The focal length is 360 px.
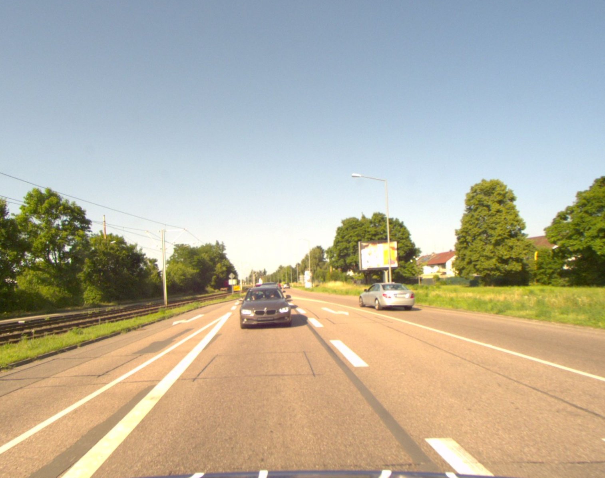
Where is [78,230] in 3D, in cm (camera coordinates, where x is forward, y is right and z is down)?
(3353, -2179, -80)

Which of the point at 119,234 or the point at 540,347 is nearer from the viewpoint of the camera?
the point at 540,347

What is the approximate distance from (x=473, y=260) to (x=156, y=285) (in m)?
47.7

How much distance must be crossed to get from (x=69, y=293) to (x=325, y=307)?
27484 millimetres

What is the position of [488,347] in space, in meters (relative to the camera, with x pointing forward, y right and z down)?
(8.91, 4.36, 2.61)

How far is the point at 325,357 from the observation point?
7.80 m

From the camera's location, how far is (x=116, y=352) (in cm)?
938

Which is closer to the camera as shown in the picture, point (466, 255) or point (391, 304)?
point (391, 304)

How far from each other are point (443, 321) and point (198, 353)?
964 centimetres

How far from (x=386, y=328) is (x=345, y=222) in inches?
2703

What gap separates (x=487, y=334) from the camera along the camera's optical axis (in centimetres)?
1090

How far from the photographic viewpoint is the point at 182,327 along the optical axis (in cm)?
1503

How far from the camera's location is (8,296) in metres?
26.5

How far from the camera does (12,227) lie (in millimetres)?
26493

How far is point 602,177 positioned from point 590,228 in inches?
208

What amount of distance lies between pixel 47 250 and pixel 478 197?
52556 millimetres

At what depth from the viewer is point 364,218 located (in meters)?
81.6

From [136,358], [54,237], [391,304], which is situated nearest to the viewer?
[136,358]

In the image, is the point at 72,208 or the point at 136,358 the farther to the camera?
the point at 72,208

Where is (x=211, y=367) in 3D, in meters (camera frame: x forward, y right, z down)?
(6.99, -1.87, 2.62)

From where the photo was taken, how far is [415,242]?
73.4 m

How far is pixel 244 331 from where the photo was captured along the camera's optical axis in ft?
39.6

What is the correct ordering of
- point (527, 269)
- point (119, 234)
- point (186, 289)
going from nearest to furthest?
1. point (119, 234)
2. point (527, 269)
3. point (186, 289)
